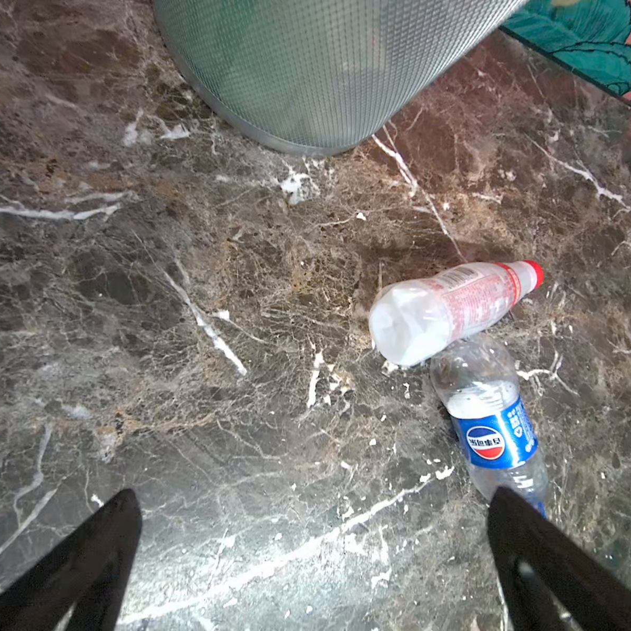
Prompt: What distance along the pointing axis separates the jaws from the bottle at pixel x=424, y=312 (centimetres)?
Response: Approx. 14.9 cm.

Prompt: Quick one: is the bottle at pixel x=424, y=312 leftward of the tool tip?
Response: No.

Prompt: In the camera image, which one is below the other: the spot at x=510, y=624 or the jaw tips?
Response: The spot at x=510, y=624.

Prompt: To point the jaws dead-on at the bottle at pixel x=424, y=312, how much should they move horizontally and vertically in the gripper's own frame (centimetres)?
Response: Right by 7.9 cm, then down by 2.3 cm.

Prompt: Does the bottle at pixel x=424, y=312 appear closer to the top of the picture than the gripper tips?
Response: Yes.

